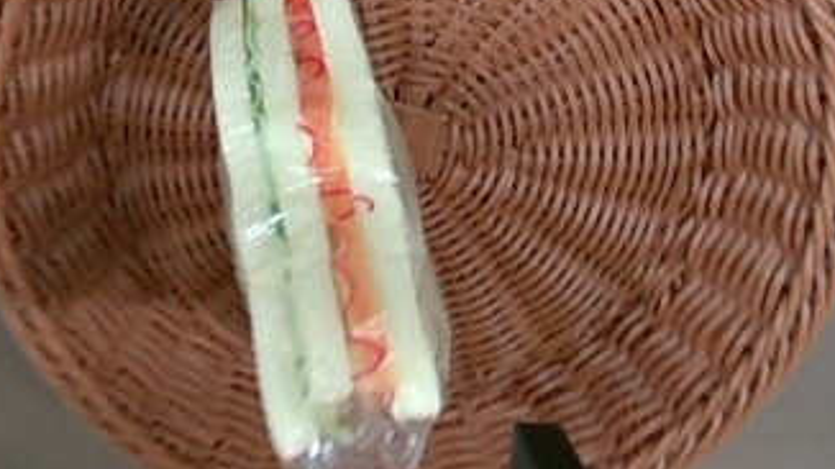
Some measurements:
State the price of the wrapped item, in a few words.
Can't tell from the photo.
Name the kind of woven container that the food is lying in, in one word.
Basket
Estimate the straight-line distance from the gripper tips to the sandwich at column 329, row 221. Answer in m.
0.123
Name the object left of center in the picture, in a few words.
A plastic-wrapped sandwich.
